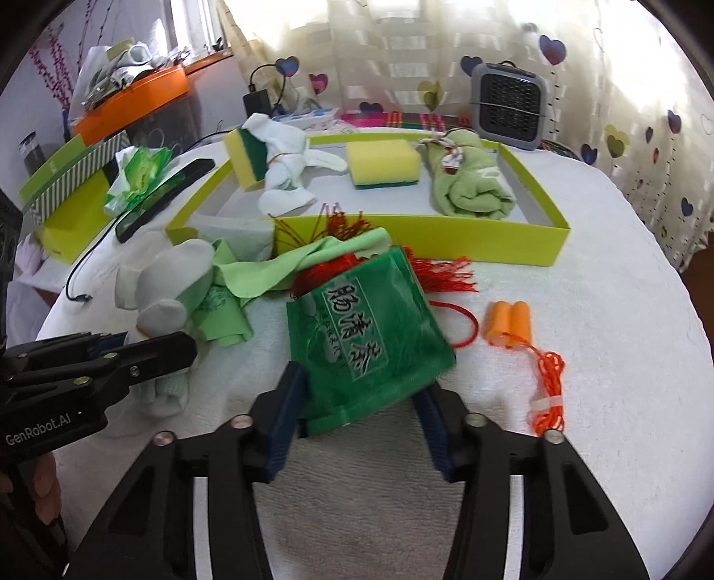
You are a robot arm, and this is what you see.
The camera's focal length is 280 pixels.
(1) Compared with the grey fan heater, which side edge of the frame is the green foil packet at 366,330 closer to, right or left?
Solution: Left.
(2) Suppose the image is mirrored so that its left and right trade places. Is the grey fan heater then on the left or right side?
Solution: Left.
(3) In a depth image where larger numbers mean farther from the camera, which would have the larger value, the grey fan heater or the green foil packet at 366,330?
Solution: The grey fan heater.
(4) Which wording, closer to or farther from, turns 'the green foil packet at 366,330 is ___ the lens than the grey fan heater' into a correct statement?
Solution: Closer to.
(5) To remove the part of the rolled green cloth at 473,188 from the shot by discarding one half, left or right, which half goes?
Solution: Right.
